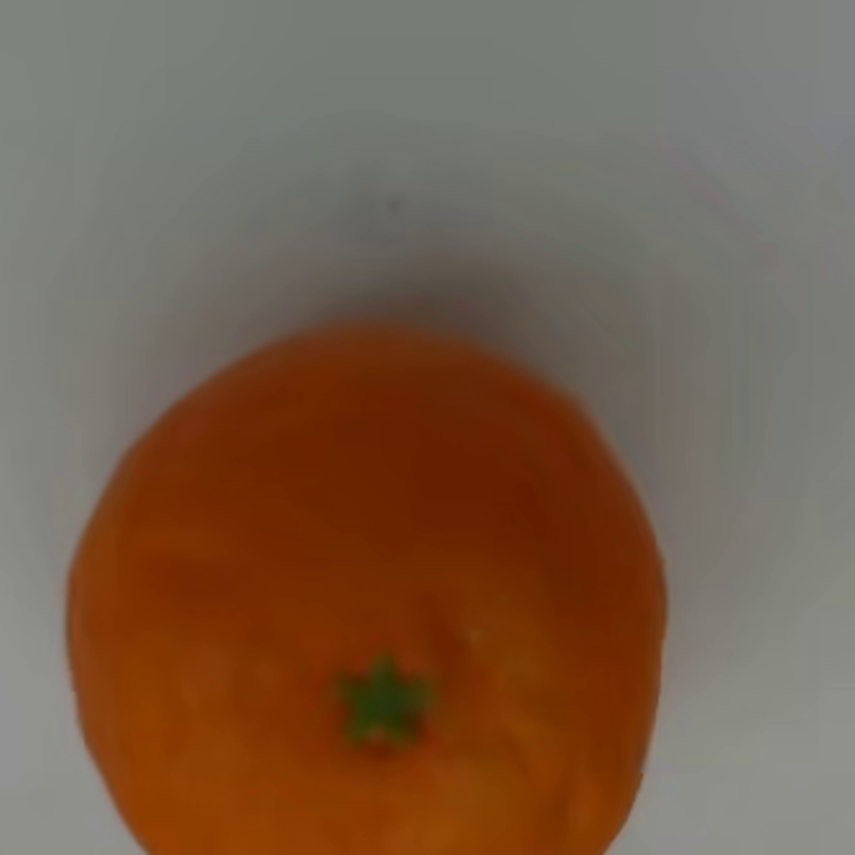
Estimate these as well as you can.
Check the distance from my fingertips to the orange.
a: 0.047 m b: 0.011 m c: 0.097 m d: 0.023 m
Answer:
a
